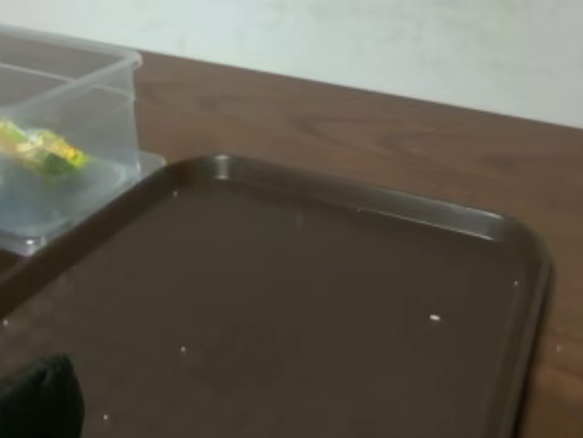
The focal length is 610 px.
### Which object, the point at (425, 346) or the point at (455, 201), has more distance to the camera?
The point at (455, 201)

### Nearer to camera: the point at (49, 270), or the point at (255, 416)?
The point at (255, 416)

### Answer this for the image: the point at (110, 235) closer to the camera than the point at (299, 308)?
No

